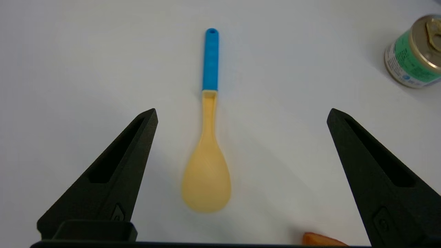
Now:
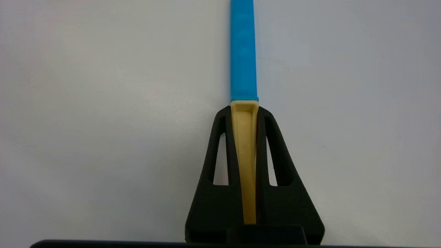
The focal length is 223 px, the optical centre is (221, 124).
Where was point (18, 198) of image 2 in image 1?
[55, 136]
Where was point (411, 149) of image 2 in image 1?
[315, 158]
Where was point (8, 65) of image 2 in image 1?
[69, 58]
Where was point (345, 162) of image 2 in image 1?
[268, 157]
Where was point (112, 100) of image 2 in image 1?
[126, 90]
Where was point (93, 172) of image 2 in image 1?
[104, 130]
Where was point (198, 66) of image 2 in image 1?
[185, 79]
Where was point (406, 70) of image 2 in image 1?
[324, 107]
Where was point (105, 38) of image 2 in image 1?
[131, 52]
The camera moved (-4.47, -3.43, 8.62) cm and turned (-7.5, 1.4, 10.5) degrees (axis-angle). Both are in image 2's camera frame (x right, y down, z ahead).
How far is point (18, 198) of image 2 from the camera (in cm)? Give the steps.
Match in image 1: (55, 136)
Lens distortion: small
With the camera's turn undone = (55, 136) rotated by (7.5, -1.4, -10.5) degrees = (50, 138)
Parallax in y = 138 - 198 = -60 px
Pixels from centre = 138 - 124 = 14 px
Depth = (focal length * move down - pixels from centre * move ahead) / parallax = (223 * (-3.43) - 14 * 8.62) / (-60) = (-764.89 - 120.68) / (-60) = -885.57 / (-60) = 14.8 cm
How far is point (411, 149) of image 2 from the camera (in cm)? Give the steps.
Match in image 1: (315, 158)
Lens distortion: small
With the camera's turn undone = (315, 158) rotated by (7.5, -1.4, -10.5) degrees = (310, 112)
Parallax in x = 310 - 411 = -101 px
Pixels from centre = 310 - 221 = 89 px
Depth = (focal length * move right - pixels from centre * move ahead) / parallax = (223 * (-4.47) - 89 * 8.62) / (-101) = (-996.81 - 767.18) / (-101) = -1763.99 / (-101) = 17.5 cm
